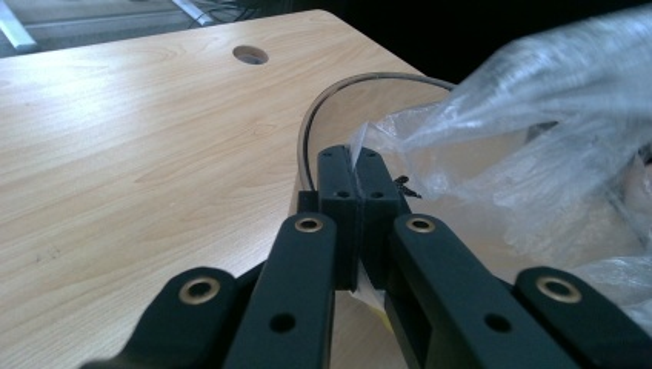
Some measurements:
Prompt: Which one is more distant from the lens: the spot at [459, 111] or the spot at [169, 236]?
Response: The spot at [169, 236]

Prompt: Compute the depth of the spot at [96, 39] in camera coordinates.
Response: 137.4 centimeters

Prompt: What is the direct line distance between the spot at [488, 183] and the spot at [222, 62]?
Response: 37.7 centimeters

Prompt: Could you tell me how far apart the spot at [574, 214] and the spot at [169, 236] really are?
Response: 26.4 centimeters

Prompt: From this vantage point, how far off is the spot at [488, 183]?
Response: 17.1 centimeters

